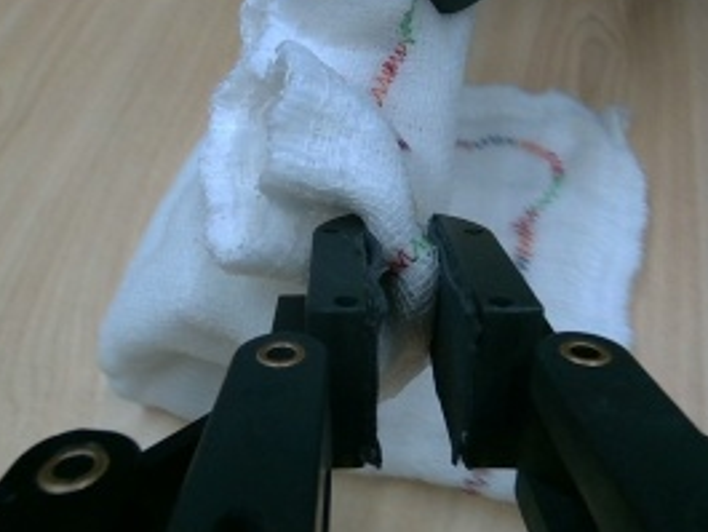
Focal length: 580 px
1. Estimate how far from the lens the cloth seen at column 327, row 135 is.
Roughly 0.096 m.
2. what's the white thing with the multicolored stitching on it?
It's a white woven cloth, folded and bunched up.
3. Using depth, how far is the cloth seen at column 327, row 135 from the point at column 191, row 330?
0.053 m
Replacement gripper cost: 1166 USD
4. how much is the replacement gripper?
1166 USD
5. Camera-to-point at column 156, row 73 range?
About 0.241 m.
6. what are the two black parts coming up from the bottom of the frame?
gripper fingers
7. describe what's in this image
A black two-finger gripper is pinching a folded white cloth with colored stitching on a light wood-look surface.
